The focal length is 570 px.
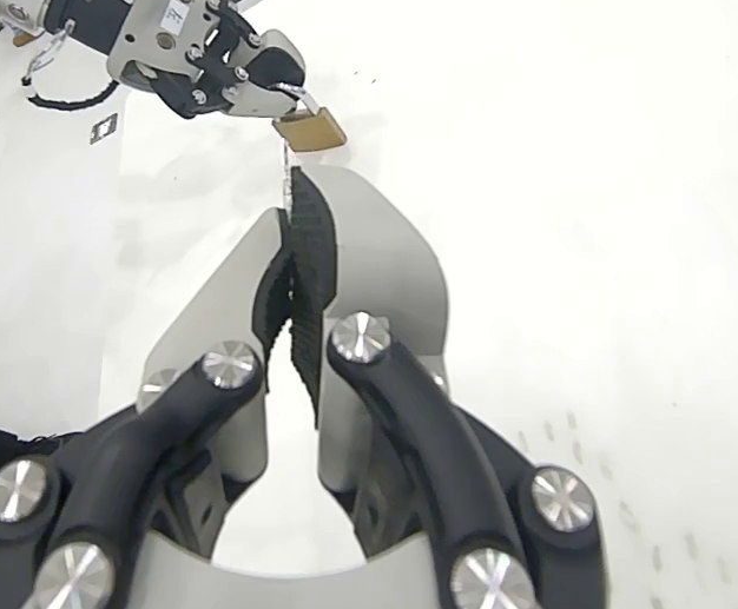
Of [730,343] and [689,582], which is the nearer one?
[689,582]

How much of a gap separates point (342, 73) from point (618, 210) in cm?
23.9

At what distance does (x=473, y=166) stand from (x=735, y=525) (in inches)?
7.96

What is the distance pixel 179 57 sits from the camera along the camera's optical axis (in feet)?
1.00

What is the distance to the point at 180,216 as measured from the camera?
16.72 inches

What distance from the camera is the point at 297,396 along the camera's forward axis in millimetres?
306

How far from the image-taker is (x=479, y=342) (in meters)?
0.28

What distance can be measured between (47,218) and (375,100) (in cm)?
180.2

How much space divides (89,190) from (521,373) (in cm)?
188.5

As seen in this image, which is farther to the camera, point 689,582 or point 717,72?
point 717,72

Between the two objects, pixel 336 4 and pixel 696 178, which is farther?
pixel 336 4

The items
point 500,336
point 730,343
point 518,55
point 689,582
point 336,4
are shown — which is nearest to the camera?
point 689,582

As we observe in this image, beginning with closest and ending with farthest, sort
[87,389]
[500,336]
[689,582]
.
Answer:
[689,582]
[500,336]
[87,389]

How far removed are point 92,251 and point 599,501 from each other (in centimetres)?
167.7

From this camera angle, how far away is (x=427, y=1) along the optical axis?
43.1cm

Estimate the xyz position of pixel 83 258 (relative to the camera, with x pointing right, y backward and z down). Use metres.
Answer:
(-0.853, -1.625, -0.131)

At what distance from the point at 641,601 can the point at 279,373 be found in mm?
180

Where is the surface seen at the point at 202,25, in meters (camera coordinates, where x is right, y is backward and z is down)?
(-0.096, -0.314, -0.171)

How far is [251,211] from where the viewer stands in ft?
1.29

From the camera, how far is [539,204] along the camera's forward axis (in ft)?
1.00

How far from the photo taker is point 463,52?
38.5 centimetres

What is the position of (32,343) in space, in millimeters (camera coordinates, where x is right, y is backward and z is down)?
(-951, -1533, 126)

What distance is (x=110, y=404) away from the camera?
0.36m
